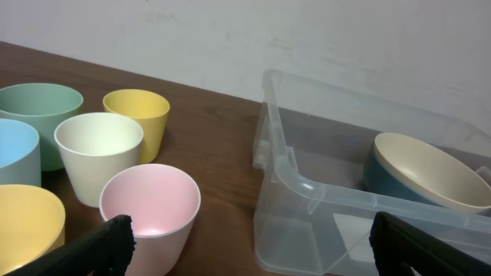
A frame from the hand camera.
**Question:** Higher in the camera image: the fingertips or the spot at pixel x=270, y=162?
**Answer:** the spot at pixel x=270, y=162

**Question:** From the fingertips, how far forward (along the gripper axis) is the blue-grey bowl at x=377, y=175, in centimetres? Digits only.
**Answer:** 23.1

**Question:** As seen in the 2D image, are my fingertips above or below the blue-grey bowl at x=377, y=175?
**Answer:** below

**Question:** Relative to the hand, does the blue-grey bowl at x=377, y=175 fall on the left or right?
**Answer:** right

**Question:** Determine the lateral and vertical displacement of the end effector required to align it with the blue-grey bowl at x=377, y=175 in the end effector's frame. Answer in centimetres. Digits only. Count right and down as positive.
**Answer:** 18.9, 13.6

